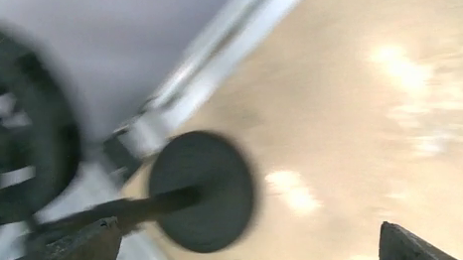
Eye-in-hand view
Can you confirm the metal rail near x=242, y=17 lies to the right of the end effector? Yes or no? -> no
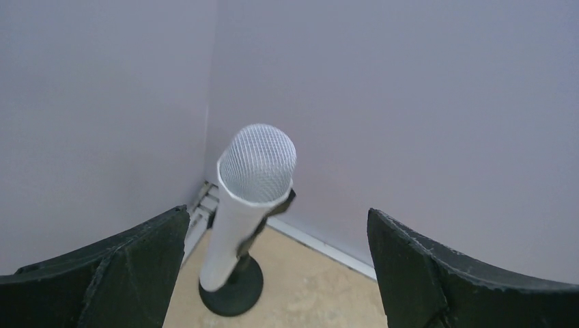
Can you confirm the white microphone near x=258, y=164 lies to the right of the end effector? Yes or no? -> no
